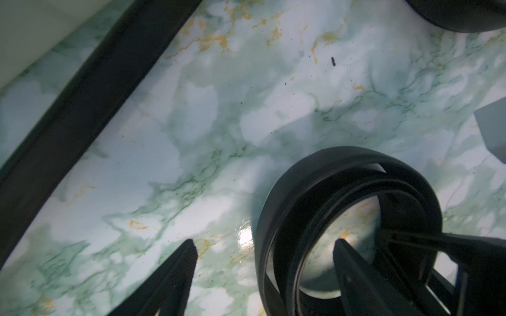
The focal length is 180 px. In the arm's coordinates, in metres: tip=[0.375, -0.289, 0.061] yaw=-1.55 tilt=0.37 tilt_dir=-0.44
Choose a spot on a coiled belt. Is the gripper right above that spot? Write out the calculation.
Coiled belt: pixel (297, 194)
Spot straight below the gripper: (251, 209)
Error right in the image ≈ 0.022 m
Error up in the image ≈ 0.024 m
Image right, in the arm's axes = (cos(yaw), sin(yaw)) = (cos(-1.55), sin(-1.55)) = (0.021, -1.000)
Image up, in the arm's axes = (-sin(yaw), cos(yaw)) = (1.000, 0.021)
Move = error right · image right + error up · image up = 0.022 · (0.021, -1.000) + 0.024 · (1.000, 0.021) = (0.024, -0.021) m
New position = tip + move = (0.375, -0.289) + (0.024, -0.021) = (0.399, -0.310) m
Length of the move = √(0.024² + (-0.021)²) = 0.032 m
Lined up (within 0.02 m)? 0.032 ≥ 0.02, so no
